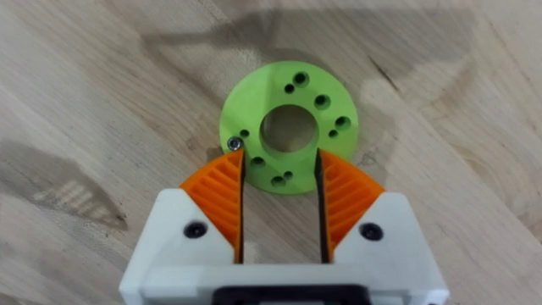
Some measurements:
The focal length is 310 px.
Q: how far is the spot at pixel <157, 158> from the small screw located at <235, 145> in real life
I need it in inches. Reply in plain English. (Use 'missing' if it's out of view.)
A: I get 2.6 in.
Q: Report the depth value at the spot at pixel <515, 92>. I need it in inches. Reply in plain English.
A: The spot at pixel <515, 92> sits about 8.2 in away.
Q: I'd like to know the distance between the lime-green round flange located at <290, 124> and the spot at pixel <269, 188>. I need it in inches. Reply in plain English. (Use 'missing' if it's out of view.)
A: They're about 1.8 in apart.
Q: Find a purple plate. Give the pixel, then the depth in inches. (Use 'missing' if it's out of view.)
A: missing
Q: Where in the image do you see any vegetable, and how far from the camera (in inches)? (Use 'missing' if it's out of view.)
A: missing
